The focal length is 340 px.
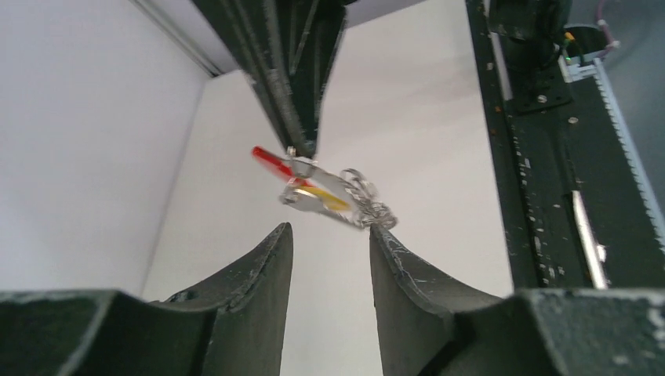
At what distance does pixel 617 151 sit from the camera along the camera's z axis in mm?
425

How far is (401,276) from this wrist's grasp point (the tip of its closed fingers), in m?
0.065

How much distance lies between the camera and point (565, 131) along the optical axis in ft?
1.526

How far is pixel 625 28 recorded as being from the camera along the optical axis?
0.491 m

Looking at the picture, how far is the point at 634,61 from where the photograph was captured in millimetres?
465

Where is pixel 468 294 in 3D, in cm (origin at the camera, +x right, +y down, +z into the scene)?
(3.0, 2.4, 7.5)

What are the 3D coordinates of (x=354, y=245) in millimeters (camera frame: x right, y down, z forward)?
(33, 91, 543)

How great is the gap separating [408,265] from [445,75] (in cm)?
58.7

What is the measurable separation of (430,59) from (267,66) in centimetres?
57.3

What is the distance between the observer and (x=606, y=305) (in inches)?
1.30

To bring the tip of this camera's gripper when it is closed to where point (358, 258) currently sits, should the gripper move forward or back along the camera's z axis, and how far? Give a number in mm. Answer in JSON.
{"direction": "forward", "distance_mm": 380}

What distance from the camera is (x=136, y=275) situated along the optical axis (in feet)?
2.356

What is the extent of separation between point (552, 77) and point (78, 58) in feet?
2.834

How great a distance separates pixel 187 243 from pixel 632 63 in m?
0.826

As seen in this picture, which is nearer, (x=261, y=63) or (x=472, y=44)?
(x=261, y=63)

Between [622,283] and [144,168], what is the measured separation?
2.852 ft

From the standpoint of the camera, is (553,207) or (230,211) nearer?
(553,207)

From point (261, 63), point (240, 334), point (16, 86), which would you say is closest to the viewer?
point (240, 334)

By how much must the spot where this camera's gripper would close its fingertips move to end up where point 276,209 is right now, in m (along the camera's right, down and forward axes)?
(-0.110, 0.021, 0.500)

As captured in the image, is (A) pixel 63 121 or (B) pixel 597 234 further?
(A) pixel 63 121

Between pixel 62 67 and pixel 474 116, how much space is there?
2.514 feet

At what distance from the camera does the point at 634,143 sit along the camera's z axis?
1.390 ft

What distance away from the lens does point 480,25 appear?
2.033 feet

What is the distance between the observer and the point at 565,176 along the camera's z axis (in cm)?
44.3

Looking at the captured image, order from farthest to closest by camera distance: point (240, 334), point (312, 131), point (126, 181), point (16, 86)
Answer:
1. point (126, 181)
2. point (16, 86)
3. point (312, 131)
4. point (240, 334)

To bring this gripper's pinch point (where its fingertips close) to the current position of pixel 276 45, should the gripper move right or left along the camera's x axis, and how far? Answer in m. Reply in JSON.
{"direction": "left", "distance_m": 0.022}

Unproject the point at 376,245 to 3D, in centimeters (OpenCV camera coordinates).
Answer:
(1.5, 2.0, 12.2)
